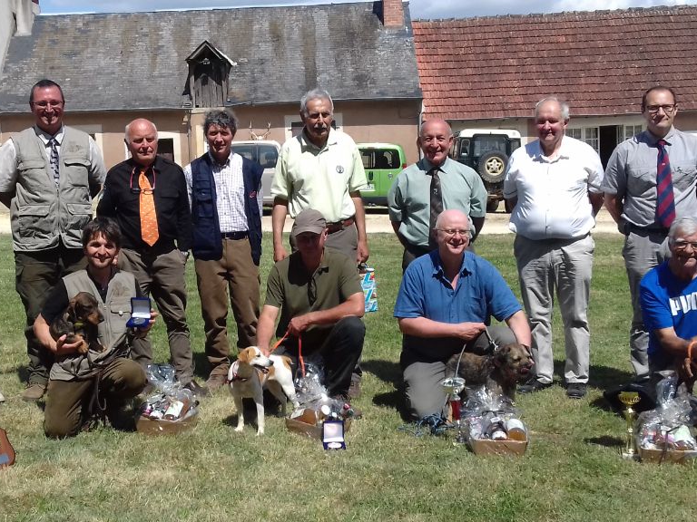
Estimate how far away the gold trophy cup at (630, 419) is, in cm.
440.6
